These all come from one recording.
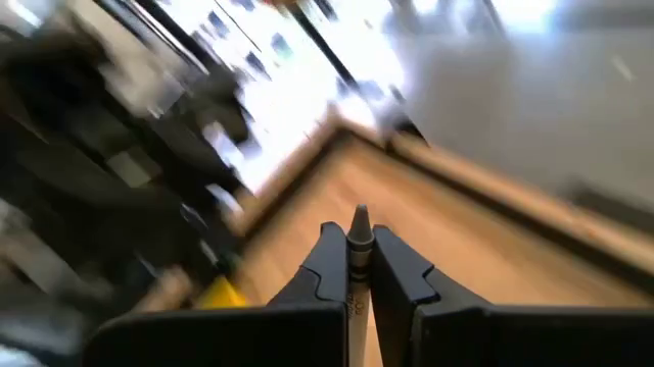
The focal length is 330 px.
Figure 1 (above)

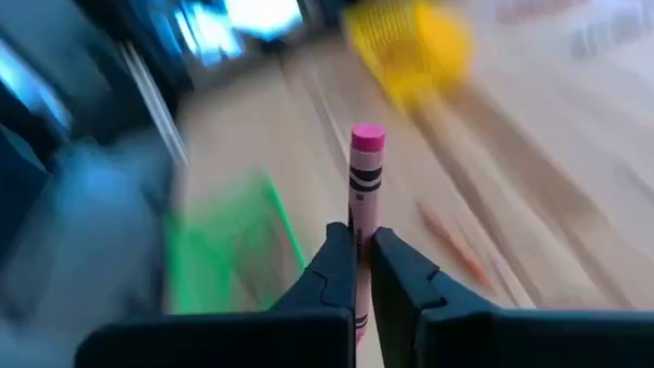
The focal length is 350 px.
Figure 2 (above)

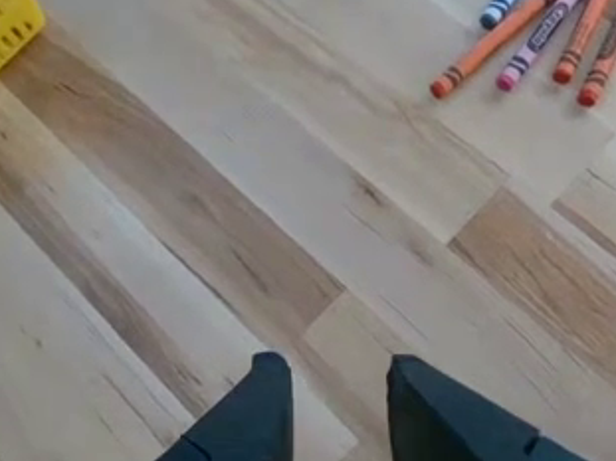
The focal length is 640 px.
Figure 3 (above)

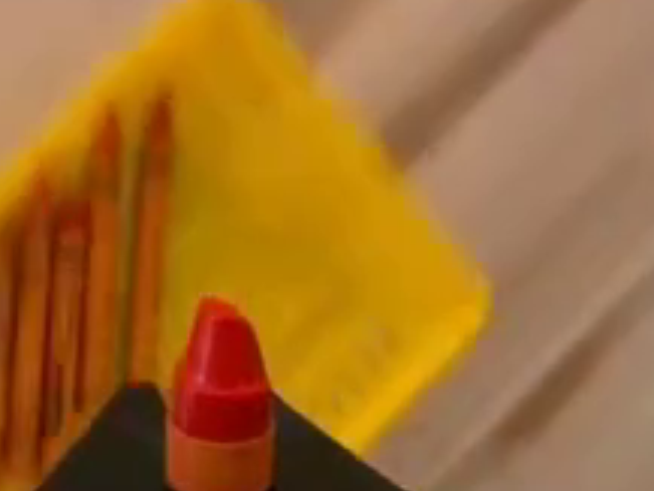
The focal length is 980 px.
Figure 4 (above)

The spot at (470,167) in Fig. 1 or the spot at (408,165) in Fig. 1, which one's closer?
spot at (470,167) in Fig. 1
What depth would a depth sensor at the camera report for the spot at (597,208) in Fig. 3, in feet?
1
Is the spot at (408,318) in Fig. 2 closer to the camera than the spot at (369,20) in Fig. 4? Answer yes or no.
yes
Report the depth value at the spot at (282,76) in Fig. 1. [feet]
10
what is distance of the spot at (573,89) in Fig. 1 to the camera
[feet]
5
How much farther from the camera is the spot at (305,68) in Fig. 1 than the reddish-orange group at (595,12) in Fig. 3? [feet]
9
